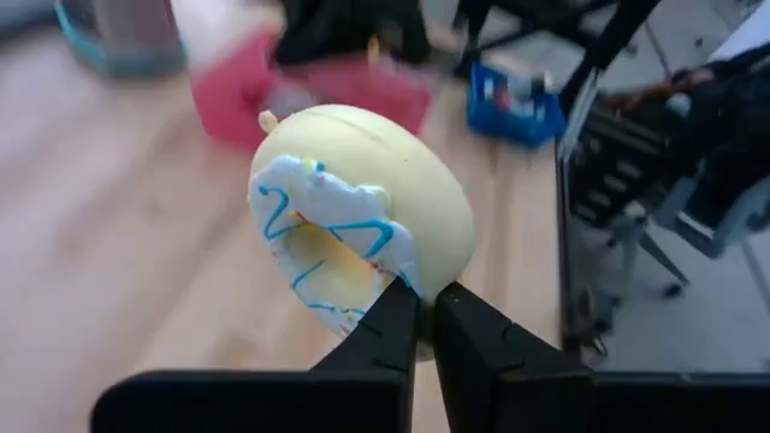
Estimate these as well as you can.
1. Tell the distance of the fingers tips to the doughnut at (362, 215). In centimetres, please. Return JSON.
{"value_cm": 3.1}
